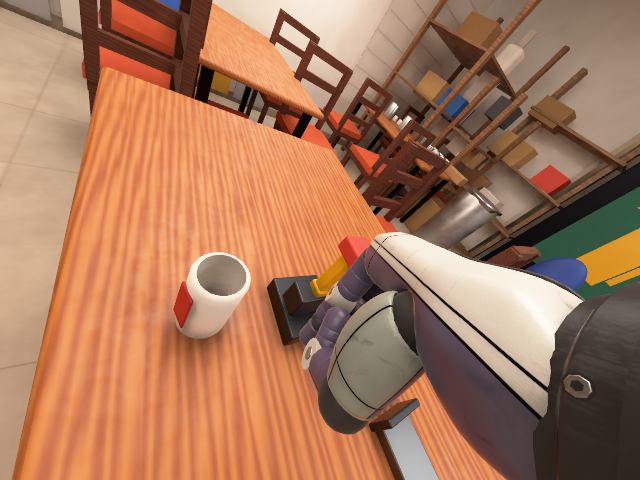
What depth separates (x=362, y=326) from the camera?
0.267ft

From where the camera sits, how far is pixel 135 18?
1439mm

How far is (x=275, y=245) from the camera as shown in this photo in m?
0.513

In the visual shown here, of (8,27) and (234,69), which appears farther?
(8,27)

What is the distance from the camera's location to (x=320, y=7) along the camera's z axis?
224.7 centimetres

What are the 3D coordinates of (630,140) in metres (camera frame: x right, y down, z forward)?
(3.110, -0.997, 2.331)

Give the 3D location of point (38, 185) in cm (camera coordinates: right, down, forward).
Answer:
(-124.8, -24.2, 103.2)

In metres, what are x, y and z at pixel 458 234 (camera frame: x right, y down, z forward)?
(1.453, -0.058, 2.441)

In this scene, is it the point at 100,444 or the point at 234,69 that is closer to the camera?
the point at 100,444

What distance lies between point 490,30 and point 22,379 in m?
4.065

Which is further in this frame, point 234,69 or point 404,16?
point 404,16

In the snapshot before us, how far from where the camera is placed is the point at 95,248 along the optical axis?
32.7 cm

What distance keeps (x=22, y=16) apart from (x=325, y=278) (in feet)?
9.808

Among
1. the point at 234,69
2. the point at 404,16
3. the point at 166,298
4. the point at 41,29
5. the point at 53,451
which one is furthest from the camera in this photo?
the point at 404,16

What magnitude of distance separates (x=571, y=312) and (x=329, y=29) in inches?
127.22

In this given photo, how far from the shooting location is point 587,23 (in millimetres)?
2608

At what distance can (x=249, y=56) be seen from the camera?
4.367ft

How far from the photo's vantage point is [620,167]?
227.4 cm

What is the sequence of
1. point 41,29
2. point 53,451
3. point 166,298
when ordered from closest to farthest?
point 53,451 < point 166,298 < point 41,29

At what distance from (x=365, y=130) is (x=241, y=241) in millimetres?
2519

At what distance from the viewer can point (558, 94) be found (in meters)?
2.619

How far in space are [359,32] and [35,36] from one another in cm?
270.5

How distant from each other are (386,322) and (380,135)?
3.625 metres
